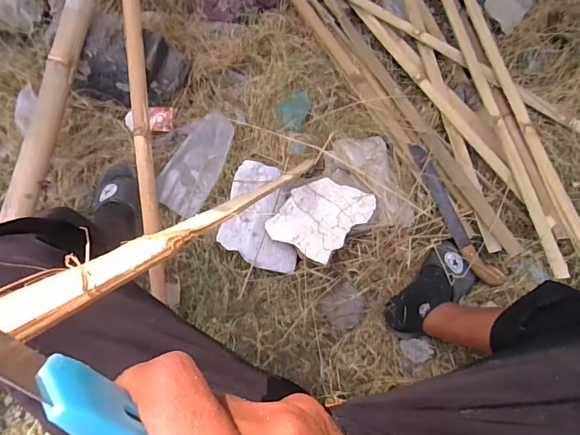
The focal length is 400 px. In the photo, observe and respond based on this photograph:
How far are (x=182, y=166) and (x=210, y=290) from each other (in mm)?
261

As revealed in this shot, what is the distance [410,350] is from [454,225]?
0.26m

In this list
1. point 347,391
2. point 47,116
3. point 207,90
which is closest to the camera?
point 347,391

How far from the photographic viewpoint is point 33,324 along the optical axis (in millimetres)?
115

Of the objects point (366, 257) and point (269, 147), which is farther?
point (269, 147)

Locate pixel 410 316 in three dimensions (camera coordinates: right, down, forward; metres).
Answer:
(0.216, 0.177, 0.689)

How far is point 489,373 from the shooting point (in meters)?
0.46

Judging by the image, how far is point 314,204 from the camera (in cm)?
70.9

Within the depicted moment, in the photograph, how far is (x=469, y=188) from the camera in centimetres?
76.2

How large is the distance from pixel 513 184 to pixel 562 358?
441mm

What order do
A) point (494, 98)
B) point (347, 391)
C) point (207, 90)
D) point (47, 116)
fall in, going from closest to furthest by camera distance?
point (347, 391) → point (47, 116) → point (494, 98) → point (207, 90)

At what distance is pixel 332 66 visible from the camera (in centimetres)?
89.5

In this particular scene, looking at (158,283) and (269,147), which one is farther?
(269,147)

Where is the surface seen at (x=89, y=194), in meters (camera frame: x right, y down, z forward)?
(-0.432, -0.050, 0.896)

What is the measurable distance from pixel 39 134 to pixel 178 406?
30.94 inches

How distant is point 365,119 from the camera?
819mm

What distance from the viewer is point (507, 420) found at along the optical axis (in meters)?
0.40

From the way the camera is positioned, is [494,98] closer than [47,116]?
No

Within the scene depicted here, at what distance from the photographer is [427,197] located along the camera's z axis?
2.525 feet

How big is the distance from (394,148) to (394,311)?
0.34 metres

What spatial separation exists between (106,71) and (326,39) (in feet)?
1.57

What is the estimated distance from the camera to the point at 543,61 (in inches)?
34.40

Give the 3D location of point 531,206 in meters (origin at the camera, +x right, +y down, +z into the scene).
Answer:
(0.471, -0.021, 0.735)
